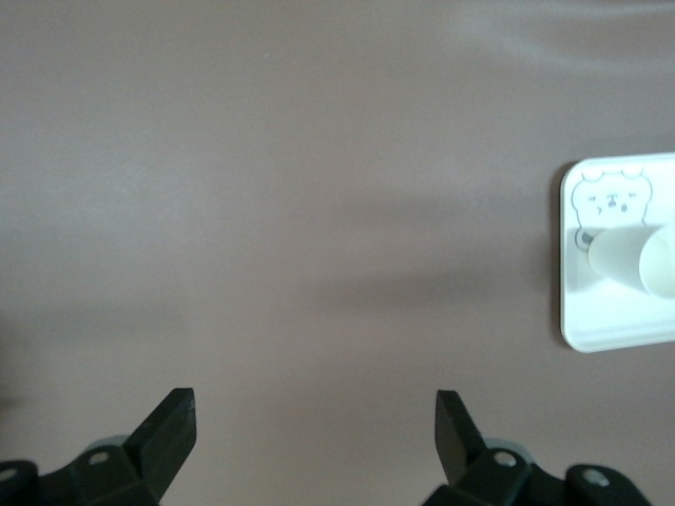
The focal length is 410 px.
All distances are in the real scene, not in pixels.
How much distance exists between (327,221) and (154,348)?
0.221 metres

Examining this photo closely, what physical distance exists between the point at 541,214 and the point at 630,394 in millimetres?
260

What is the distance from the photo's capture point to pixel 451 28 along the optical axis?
419 mm

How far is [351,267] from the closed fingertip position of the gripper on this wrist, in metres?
0.277

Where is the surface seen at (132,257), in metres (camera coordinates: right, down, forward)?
(-0.207, 0.000, 0.405)

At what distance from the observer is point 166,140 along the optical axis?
396 mm

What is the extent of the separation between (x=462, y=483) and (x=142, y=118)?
16.26 inches

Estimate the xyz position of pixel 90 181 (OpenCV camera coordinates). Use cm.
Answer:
(-24.2, -7.3, 39.1)

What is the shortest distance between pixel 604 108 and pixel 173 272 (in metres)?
0.500

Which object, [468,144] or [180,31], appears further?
[468,144]

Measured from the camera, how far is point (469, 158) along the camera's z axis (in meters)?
0.439

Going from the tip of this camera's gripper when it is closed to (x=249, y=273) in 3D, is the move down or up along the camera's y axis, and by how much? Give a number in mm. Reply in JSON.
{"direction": "up", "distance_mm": 46}

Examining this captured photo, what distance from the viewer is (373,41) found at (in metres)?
0.410

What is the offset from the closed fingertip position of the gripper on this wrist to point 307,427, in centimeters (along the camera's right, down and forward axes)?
(-2.7, 12.6, 28.6)

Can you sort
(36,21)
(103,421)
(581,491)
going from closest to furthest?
1. (581,491)
2. (36,21)
3. (103,421)

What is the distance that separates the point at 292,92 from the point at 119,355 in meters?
0.319

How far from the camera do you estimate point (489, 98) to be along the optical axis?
1.423 feet

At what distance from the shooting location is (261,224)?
0.417 metres

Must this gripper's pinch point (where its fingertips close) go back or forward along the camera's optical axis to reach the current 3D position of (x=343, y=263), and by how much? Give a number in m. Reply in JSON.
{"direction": "forward", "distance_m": 0.269}

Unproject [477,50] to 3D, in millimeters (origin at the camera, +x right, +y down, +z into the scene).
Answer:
(143, -218, 426)

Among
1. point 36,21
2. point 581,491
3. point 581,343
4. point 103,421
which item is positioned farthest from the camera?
point 581,343

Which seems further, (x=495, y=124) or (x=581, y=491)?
(x=495, y=124)

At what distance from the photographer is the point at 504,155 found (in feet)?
1.456

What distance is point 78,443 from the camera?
0.420 m

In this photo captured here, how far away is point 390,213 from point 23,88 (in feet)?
1.204

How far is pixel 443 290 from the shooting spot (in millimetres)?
452

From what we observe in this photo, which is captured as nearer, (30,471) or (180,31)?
(30,471)
